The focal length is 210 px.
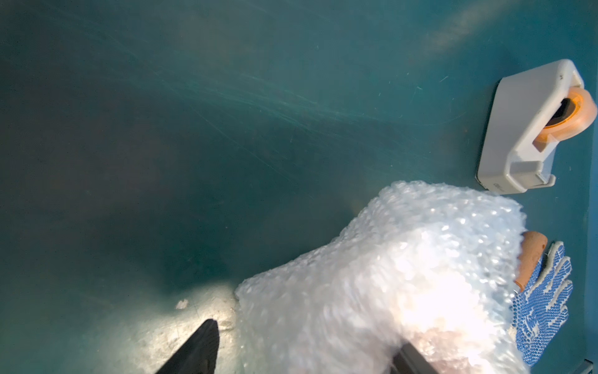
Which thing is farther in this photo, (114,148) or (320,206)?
(320,206)

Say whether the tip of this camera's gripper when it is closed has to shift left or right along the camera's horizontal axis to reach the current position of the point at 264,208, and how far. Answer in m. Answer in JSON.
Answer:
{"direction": "left", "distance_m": 0.020}

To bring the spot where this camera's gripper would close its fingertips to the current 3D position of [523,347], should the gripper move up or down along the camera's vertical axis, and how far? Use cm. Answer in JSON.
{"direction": "down", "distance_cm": 13.1}

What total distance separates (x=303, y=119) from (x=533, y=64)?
12.30 inches

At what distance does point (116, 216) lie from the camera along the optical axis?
0.106m

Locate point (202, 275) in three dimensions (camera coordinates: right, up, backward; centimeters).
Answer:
(-5.5, -4.5, -12.3)

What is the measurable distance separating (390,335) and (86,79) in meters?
0.168

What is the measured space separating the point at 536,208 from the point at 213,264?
0.389 metres

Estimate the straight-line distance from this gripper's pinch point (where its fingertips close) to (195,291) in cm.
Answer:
6.5

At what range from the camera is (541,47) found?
9.96 inches

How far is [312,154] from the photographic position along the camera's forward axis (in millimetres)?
145

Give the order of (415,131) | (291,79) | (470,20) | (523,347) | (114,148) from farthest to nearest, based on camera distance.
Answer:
1. (523,347)
2. (470,20)
3. (415,131)
4. (291,79)
5. (114,148)

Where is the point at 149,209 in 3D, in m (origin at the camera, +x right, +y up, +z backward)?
(-0.078, -0.008, -0.111)

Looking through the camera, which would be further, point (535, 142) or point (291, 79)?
point (535, 142)

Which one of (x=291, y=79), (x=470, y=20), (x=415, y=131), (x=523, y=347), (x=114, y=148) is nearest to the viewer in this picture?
(x=114, y=148)

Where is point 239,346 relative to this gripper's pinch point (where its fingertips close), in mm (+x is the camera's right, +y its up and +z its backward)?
(-36, -41, -37)

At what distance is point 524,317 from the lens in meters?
0.259

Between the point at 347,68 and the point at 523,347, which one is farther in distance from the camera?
the point at 523,347

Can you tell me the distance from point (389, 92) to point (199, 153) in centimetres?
14.9

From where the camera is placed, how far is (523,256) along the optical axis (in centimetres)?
24.6

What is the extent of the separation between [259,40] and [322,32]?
0.151 feet

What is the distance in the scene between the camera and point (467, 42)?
201 mm

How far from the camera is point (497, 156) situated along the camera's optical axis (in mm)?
205

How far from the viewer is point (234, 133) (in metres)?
0.125

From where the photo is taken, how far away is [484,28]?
0.210 m

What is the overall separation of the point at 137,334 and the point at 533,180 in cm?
32.9

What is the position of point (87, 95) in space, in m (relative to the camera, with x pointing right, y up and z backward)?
(-0.100, 0.044, -0.099)
